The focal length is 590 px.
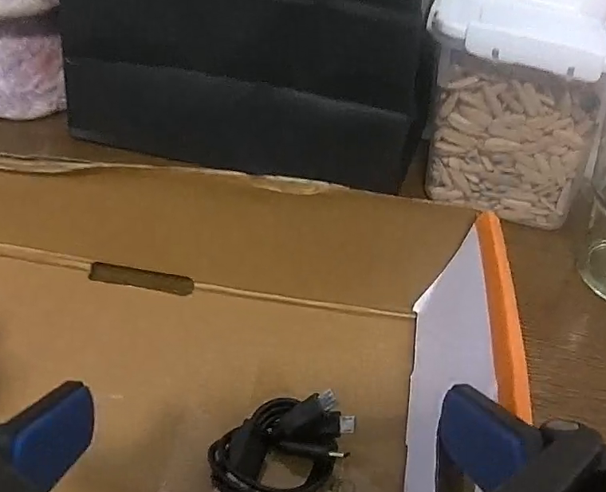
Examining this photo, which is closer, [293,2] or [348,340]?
[348,340]

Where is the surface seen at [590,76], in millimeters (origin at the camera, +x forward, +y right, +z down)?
(284, 155, -91)

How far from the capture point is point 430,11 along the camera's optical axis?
0.31m

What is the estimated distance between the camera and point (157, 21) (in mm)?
360

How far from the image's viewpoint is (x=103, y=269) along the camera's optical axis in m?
0.30

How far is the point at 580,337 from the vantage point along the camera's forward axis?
0.938 feet

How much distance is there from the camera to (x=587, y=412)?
24.8 centimetres

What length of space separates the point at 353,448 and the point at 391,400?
3.0 cm

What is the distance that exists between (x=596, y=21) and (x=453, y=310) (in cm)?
25.0

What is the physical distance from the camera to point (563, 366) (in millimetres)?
271

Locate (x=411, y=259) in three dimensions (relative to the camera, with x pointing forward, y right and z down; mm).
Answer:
(270, 50, 6)

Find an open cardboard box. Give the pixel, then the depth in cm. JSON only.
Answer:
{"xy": [190, 313], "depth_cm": 28.6}

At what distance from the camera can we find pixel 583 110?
30.4 cm

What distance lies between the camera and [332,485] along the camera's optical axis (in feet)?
0.71

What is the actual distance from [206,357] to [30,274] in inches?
4.57

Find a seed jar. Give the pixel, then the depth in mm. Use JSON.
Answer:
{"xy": [509, 122], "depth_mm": 323}

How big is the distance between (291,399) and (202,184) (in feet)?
0.34

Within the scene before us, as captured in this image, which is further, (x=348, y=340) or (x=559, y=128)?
(x=559, y=128)

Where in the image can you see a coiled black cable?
[281,452]

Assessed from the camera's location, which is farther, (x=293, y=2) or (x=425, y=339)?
(x=293, y=2)
